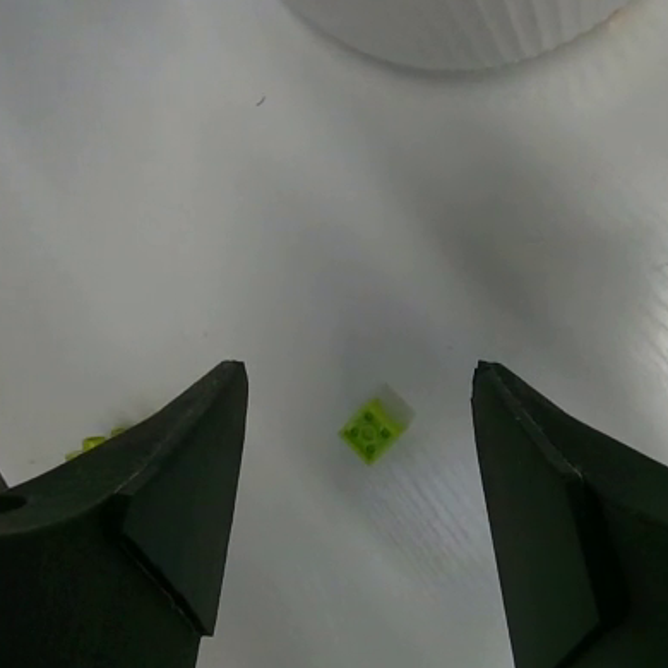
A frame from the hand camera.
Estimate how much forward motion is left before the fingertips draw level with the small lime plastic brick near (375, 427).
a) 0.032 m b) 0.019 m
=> a
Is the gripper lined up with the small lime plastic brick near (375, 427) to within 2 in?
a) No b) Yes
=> a
